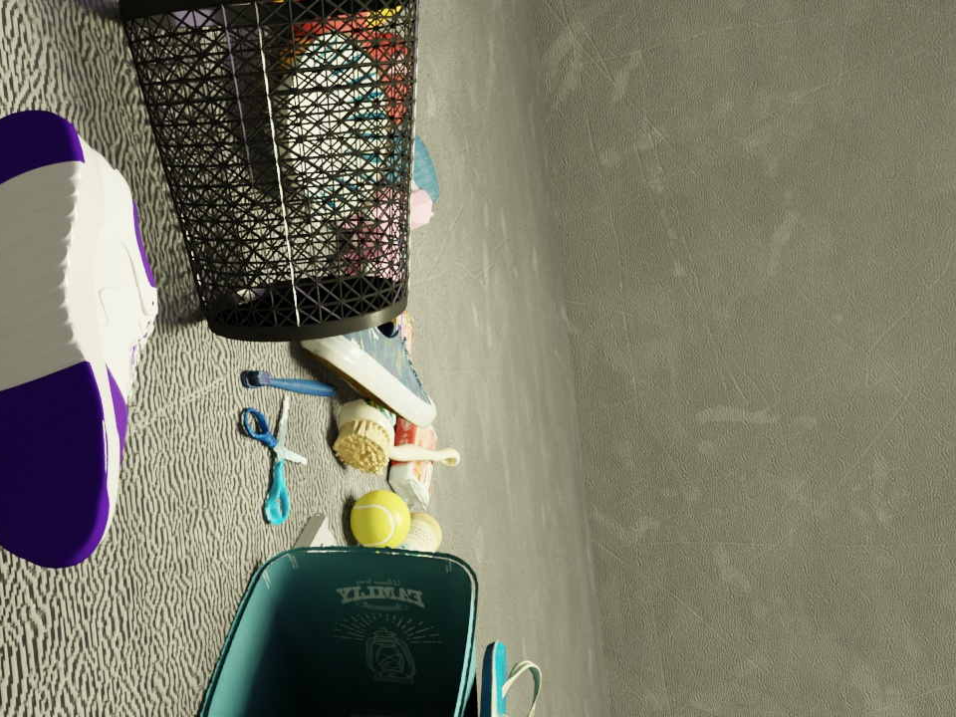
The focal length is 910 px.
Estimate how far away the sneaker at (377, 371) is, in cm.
97.9
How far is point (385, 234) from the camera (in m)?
1.022
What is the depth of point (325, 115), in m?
0.859
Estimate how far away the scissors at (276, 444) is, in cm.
82.6
